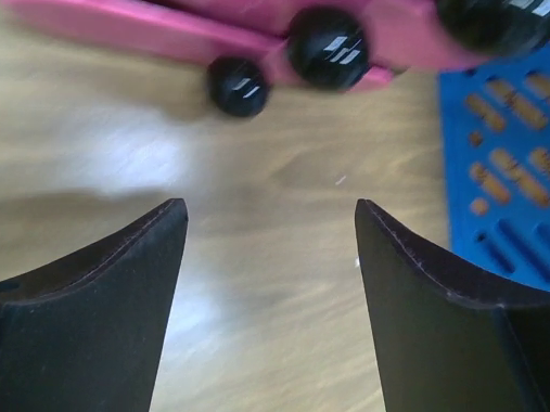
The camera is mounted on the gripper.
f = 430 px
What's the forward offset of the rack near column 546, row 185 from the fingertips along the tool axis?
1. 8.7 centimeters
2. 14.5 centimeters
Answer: 1
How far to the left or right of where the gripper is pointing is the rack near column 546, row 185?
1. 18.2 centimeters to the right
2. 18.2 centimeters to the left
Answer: 1
